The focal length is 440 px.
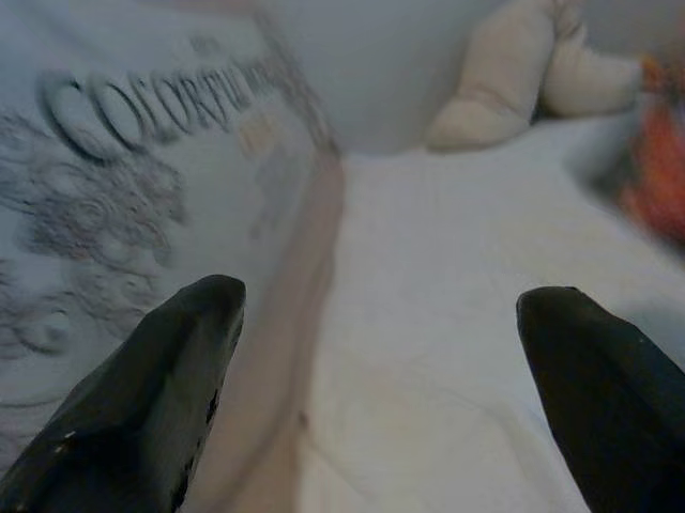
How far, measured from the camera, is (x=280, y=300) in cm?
50.3

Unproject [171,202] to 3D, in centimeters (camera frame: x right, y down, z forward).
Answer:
(-13.6, -4.4, 34.0)

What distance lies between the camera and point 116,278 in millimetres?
254

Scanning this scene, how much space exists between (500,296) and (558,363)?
419 millimetres

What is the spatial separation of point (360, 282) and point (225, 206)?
0.721 ft

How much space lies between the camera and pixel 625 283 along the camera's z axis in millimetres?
453

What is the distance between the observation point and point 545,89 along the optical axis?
1.000 metres

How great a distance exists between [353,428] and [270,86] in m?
0.637

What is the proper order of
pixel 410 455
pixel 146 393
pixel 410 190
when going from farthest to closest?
pixel 410 190, pixel 410 455, pixel 146 393

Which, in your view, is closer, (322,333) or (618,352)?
(618,352)

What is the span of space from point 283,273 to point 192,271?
0.210 metres

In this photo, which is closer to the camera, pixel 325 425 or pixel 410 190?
pixel 325 425

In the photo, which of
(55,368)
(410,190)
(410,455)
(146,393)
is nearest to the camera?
(146,393)

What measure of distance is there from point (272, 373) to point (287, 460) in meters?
0.084

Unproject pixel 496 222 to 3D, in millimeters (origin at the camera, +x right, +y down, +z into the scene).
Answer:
(219, -53, 641)

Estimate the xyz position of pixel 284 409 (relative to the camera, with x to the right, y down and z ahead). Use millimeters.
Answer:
(-55, 134, 390)

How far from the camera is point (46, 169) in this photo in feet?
0.772

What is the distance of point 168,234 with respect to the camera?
322mm

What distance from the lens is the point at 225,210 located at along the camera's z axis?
0.430 metres

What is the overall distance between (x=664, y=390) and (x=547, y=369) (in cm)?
2.8

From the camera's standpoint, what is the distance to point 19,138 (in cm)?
22.7

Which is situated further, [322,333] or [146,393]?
[322,333]

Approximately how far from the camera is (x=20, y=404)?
177 millimetres
